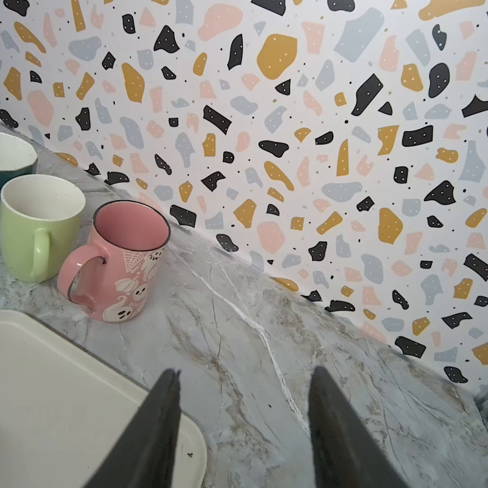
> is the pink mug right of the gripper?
No
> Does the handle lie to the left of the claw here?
Yes
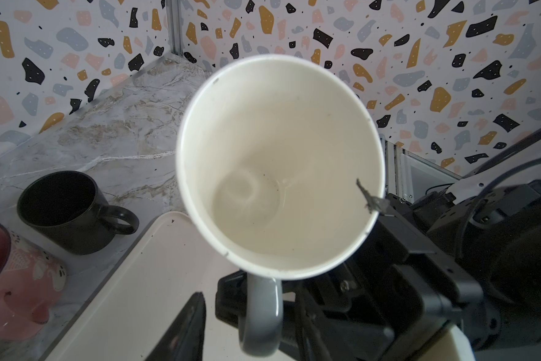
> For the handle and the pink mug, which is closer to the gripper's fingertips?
handle
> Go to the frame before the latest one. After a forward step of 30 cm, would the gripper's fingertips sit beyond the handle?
Yes
